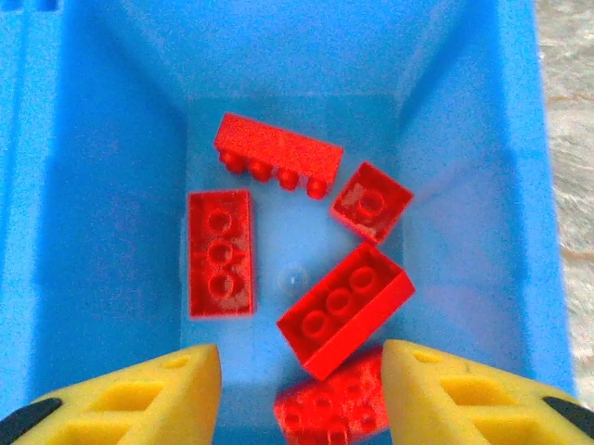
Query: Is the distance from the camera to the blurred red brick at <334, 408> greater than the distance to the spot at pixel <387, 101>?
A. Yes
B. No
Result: B.
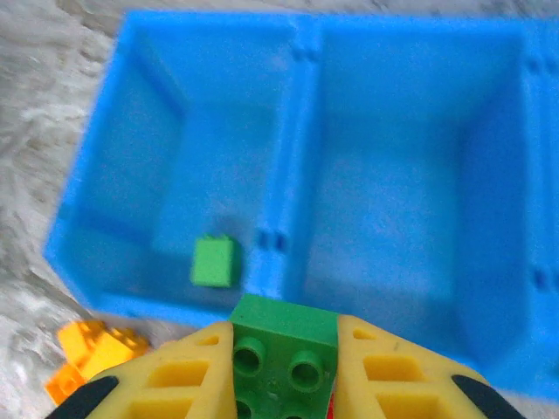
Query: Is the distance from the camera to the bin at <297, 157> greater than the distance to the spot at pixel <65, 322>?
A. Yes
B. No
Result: B.
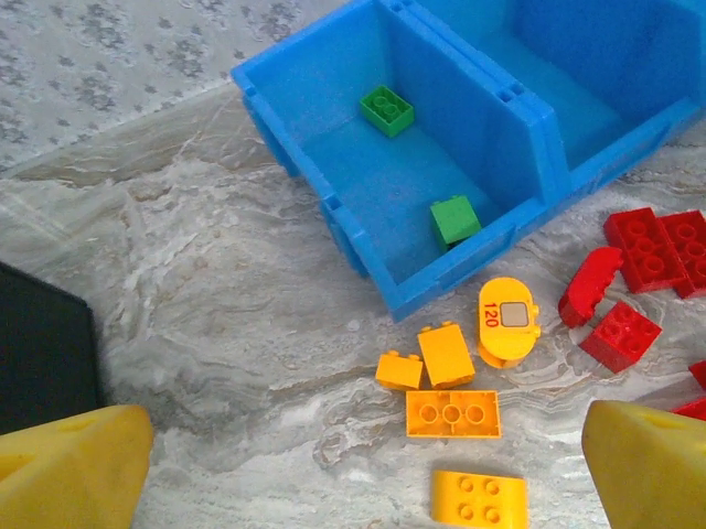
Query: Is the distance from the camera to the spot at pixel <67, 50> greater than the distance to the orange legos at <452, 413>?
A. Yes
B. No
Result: A.
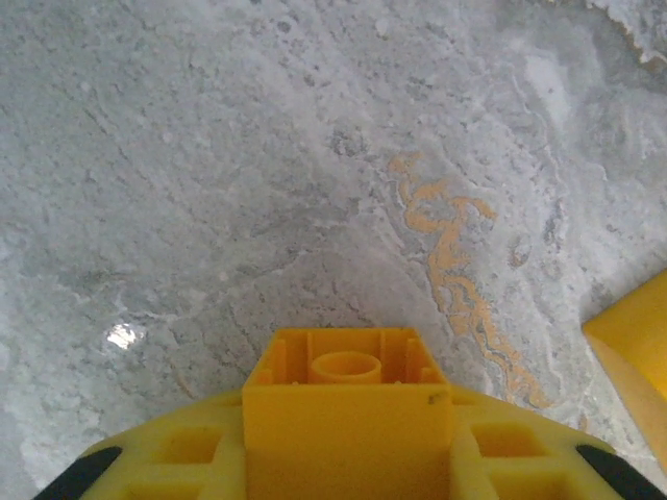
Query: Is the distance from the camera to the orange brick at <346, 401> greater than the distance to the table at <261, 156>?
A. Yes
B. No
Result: B.
